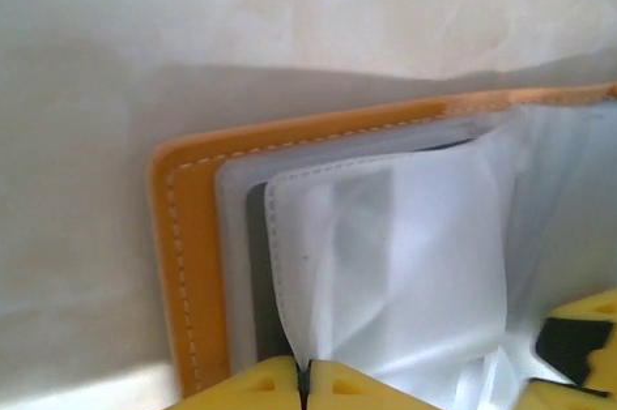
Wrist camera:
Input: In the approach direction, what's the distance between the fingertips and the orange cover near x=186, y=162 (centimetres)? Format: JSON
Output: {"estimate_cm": 0.9}
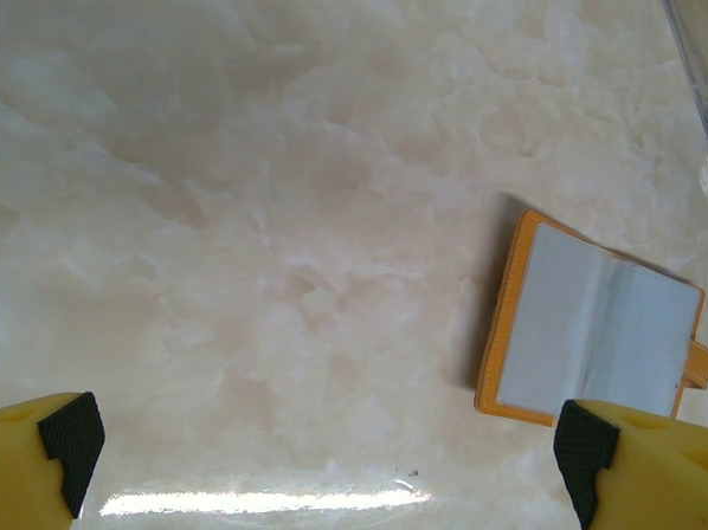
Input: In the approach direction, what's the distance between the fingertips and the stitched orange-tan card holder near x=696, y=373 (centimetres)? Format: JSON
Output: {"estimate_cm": 14.8}
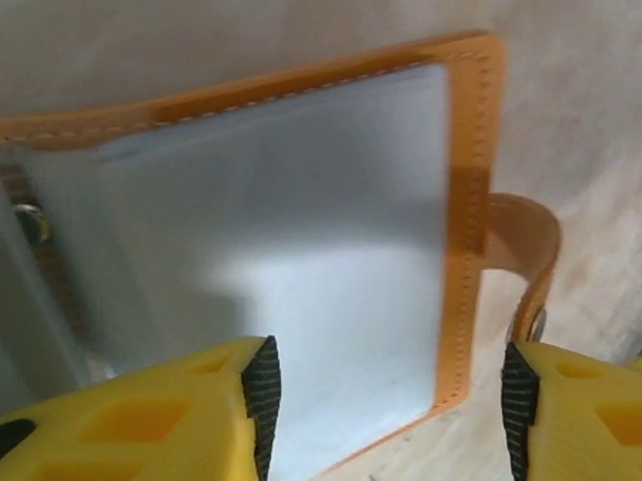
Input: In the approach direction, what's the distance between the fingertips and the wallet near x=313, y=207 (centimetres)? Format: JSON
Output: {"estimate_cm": 2.7}
